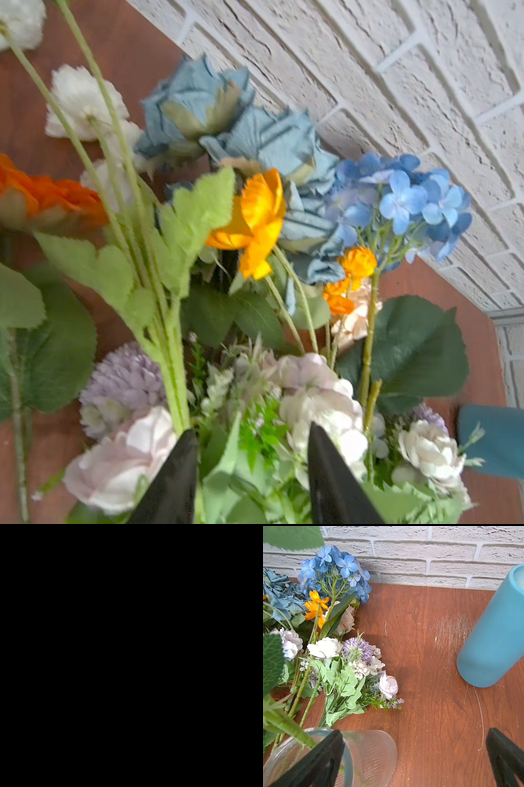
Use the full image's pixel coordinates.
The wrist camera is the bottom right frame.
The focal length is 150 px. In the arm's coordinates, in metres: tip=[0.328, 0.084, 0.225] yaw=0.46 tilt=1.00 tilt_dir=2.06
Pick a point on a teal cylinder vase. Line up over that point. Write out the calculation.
Teal cylinder vase: at (514, 625)
Going straight down, the gripper lands at: (417, 742)
Error right in the picture ≈ 0.126 m
Error up in the picture ≈ 0.115 m
Picture right, in the arm's axes = (cos(yaw), sin(yaw)) = (cos(0.46), sin(0.46)) = (0.896, 0.444)
Picture up, in the arm's axes = (-sin(yaw), cos(yaw)) = (-0.444, 0.896)
Move = error right * picture right + error up * picture up = 0.126 * (0.896, 0.444) + 0.115 * (-0.444, 0.896) = (0.062, 0.159) m
Goal = tip + move = (0.328, 0.084) + (0.062, 0.159) = (0.390, 0.243) m
Length of the move = sqrt(0.062^2 + 0.159^2) = 0.171 m
Lined up before moving (within 0.02 m)? 0.171 >= 0.02, so no
